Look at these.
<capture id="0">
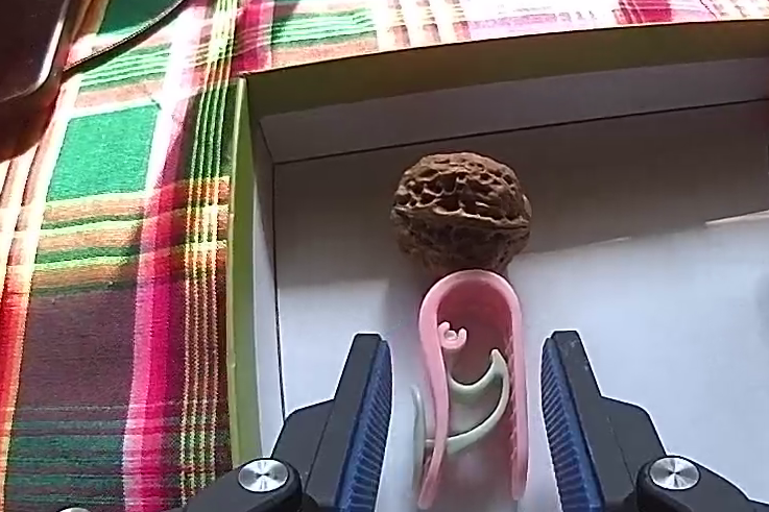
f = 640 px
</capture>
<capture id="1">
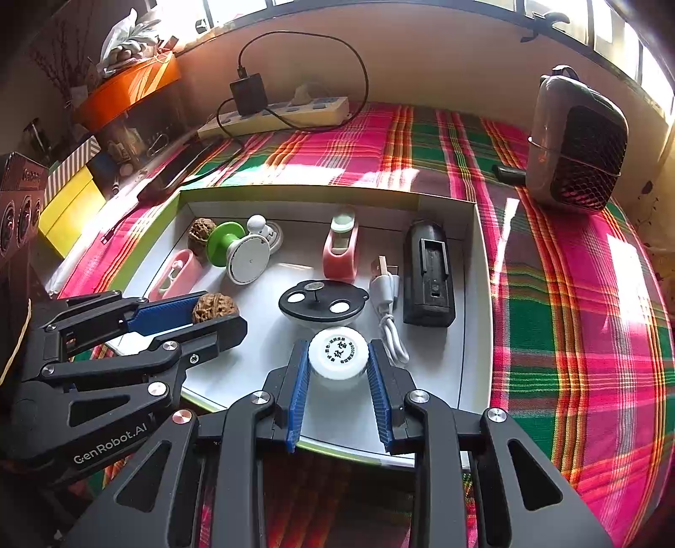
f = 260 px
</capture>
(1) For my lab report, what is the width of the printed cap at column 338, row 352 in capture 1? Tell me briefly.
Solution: About 1.0 inches across.
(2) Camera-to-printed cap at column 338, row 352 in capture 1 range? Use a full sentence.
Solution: The camera is 4.4 inches from the printed cap at column 338, row 352 in capture 1.
